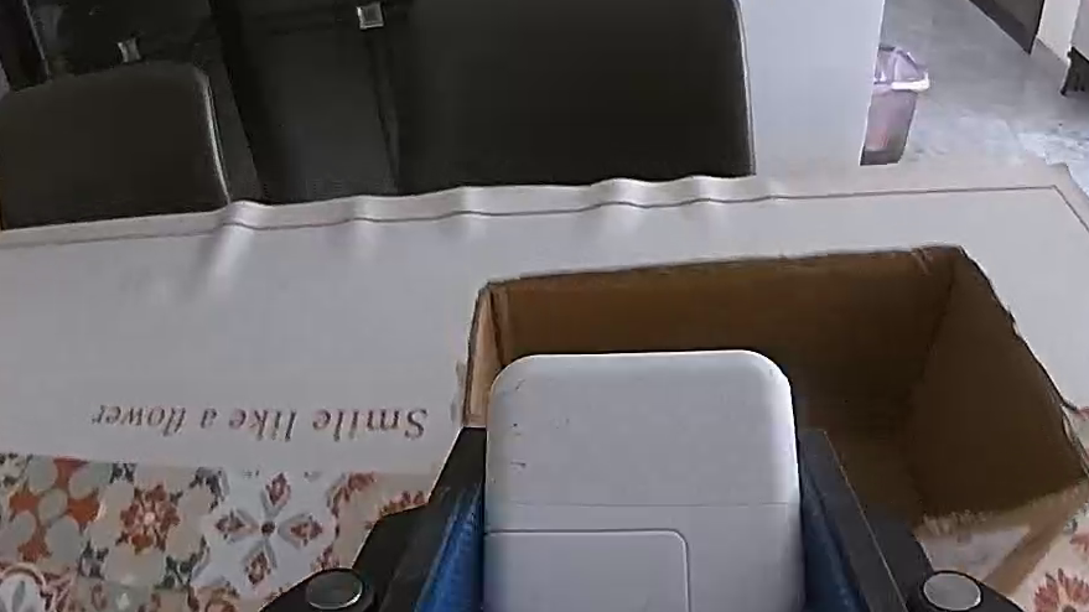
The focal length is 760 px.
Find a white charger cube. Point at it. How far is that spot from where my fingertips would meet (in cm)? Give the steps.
Where the fingertips would meet: at (639, 454), depth: about 13.1 cm
White charger cube: at (638, 477), depth: about 9.7 cm
Ahead = object depth - fingertip depth = 9.7 - 13.1 = -3.4 cm
Right of the fingertips: about 0.0 cm
Down from the fingertips: about -0.6 cm
Distance = sqrt(ahead^2 + right^2 + down^2) = sqrt((-3.4)^2 + 0.0^2 + (-0.6)^2) = 3.5 cm
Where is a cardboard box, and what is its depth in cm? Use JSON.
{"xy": [900, 354], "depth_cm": 37.1}
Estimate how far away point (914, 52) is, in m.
2.617
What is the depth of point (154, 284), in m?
0.565
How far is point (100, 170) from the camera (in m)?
0.666
